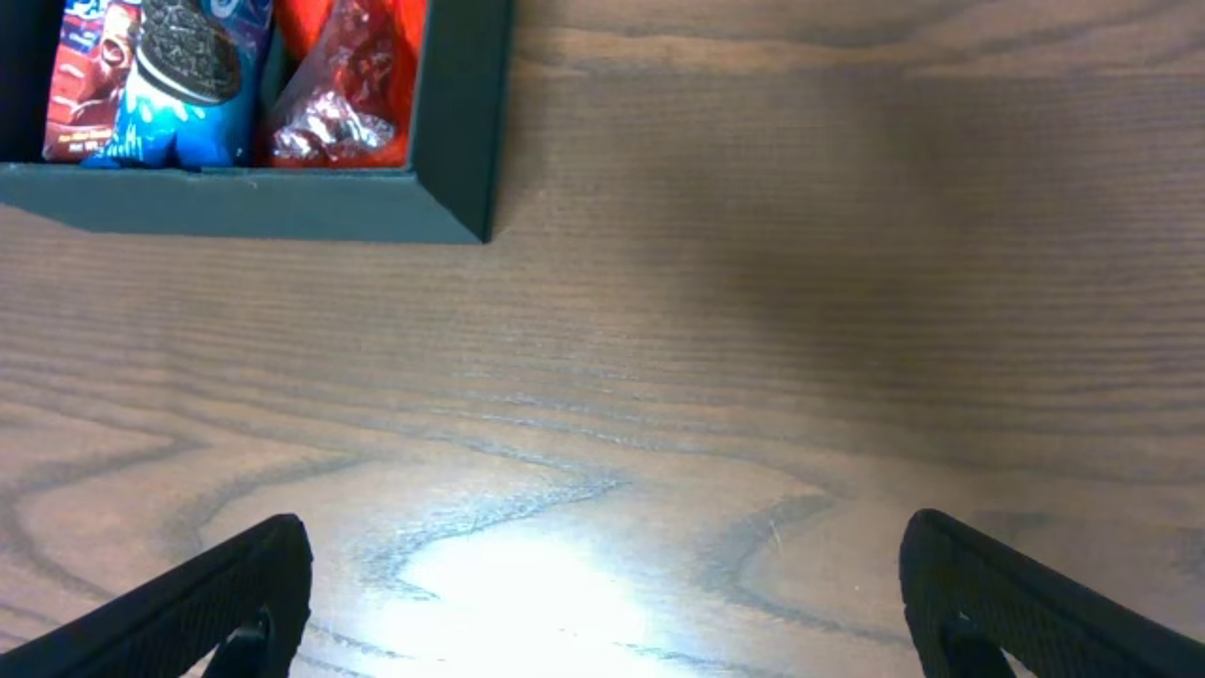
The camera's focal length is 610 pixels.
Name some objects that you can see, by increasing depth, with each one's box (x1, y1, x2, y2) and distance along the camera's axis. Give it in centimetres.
- blue cookie packet: [85, 0, 271, 170]; 21.9 cm
- dark green box: [0, 0, 514, 243]; 22.8 cm
- red snack wrapper: [265, 0, 426, 168]; 24.0 cm
- red snack wrapper: [43, 0, 141, 162]; 25.0 cm

